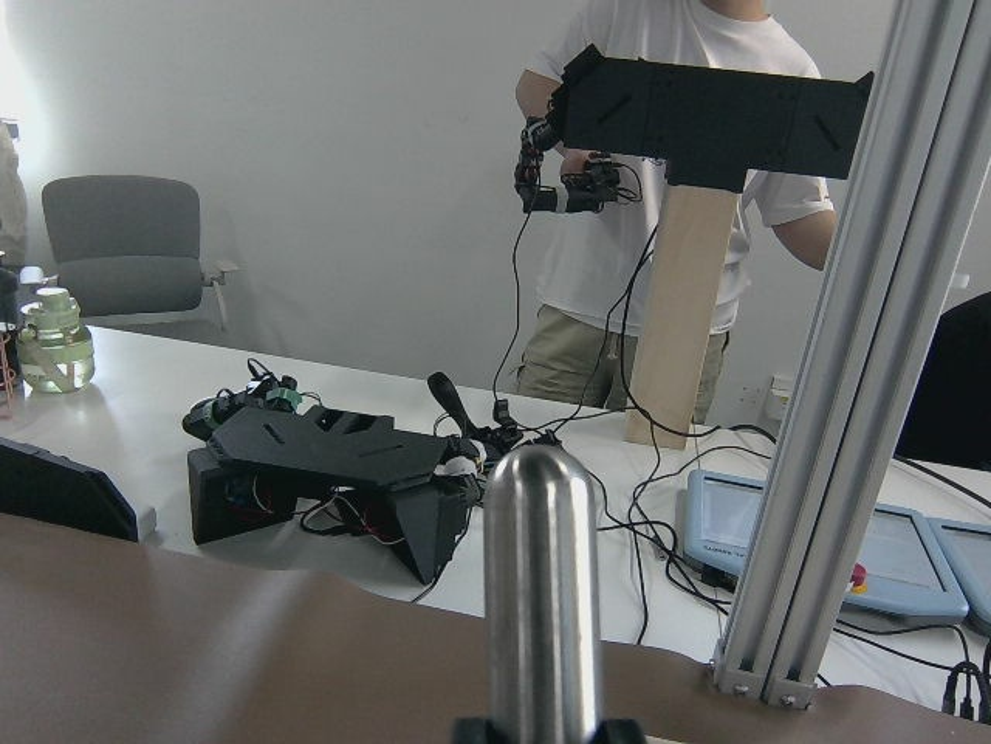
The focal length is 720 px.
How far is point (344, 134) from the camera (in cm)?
233.5
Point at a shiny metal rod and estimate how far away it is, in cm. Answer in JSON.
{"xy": [542, 585], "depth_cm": 12.7}
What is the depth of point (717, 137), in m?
0.948
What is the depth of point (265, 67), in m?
2.297
